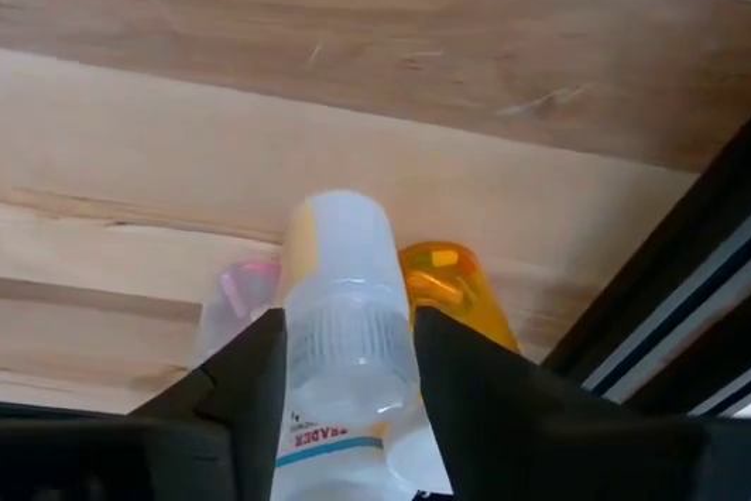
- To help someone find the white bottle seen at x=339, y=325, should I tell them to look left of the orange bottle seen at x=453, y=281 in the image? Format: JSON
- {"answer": "yes"}
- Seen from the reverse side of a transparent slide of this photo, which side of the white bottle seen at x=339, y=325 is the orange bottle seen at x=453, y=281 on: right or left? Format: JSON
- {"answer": "left"}
